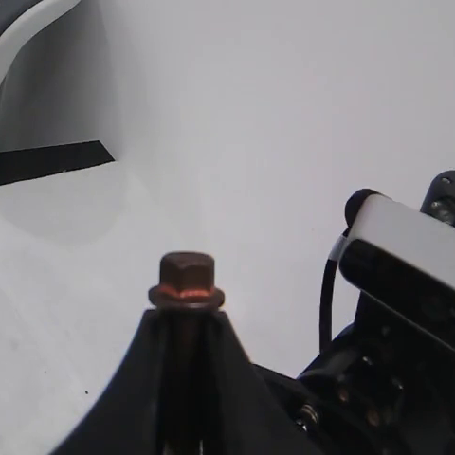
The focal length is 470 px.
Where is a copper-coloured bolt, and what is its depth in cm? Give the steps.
Position in the image: (185, 288)
Endpoints: (186, 309), (187, 252)
Span in the image = √((187 - 186)² + (309 - 252)²) = 57 px
True span ≈ 1.3 cm
Depth = focal length · true span / span in the image = 470 · 1.3 / 57 = 10.7 cm
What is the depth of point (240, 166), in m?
0.609
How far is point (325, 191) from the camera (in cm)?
55.5
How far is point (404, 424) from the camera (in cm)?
17.8
